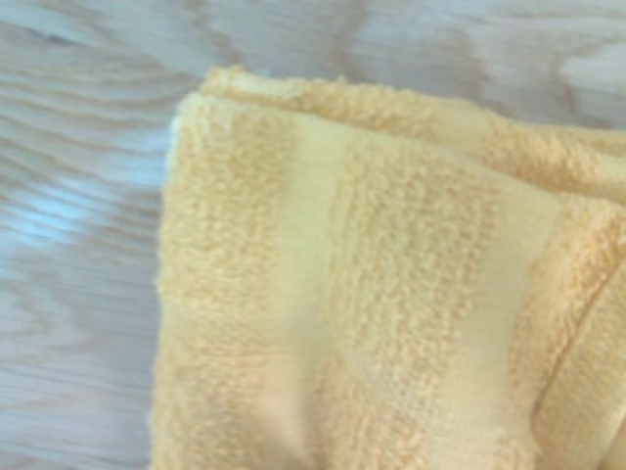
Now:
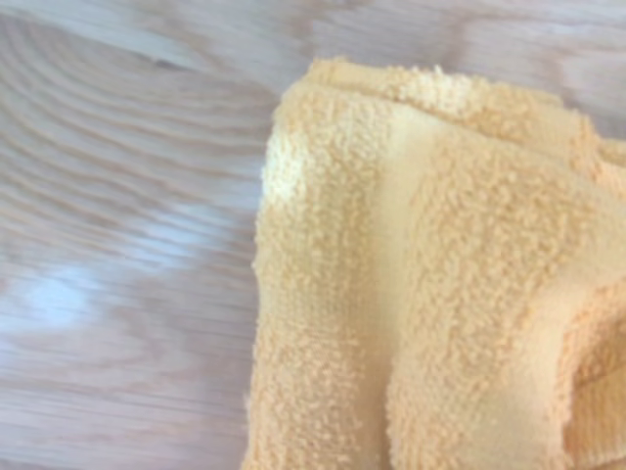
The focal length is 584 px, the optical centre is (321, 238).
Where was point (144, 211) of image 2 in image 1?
[33, 186]
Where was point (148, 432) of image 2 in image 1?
[37, 403]
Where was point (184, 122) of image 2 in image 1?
[74, 97]
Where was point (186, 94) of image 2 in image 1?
[76, 68]
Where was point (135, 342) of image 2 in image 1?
[24, 315]
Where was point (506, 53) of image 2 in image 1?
[410, 24]
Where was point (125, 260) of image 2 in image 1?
[15, 234]
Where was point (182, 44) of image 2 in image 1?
[73, 18]
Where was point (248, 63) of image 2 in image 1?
[139, 36]
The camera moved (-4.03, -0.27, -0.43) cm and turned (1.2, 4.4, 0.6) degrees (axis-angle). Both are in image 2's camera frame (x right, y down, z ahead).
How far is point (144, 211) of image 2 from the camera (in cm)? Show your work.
Match in image 1: (33, 186)
Lens distortion: small
Without the rotation = (33, 186) rotated by (-1.2, -4.4, -0.6) degrees = (-25, 200)
Shift in x = -25 - 144 = -169 px
Pixels from centre = -25 - 321 = -346 px
Depth = (focal length × move right - pixels from centre × move ahead) / shift = (584 × (-4.03) - (-346) × (-0.43)) / (-169) = (-2353.52 - 148.78) / (-169) = -2502.3 / (-169) = 14.8 cm
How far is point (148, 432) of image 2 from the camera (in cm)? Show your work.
Match in image 1: (37, 403)
Lens distortion: small
Without the rotation = (37, 403) rotated by (-1.2, -4.4, -0.6) degrees = (-21, 427)
Shift in x = -21 - 148 = -169 px
Pixels from centre = -21 - 321 = -342 px
Depth = (focal length × move right - pixels from centre × move ahead) / shift = (584 × (-4.03) - (-342) × (-0.43)) / (-169) = (-2353.52 - 147.06) / (-169) = -2500.58 / (-169) = 14.8 cm
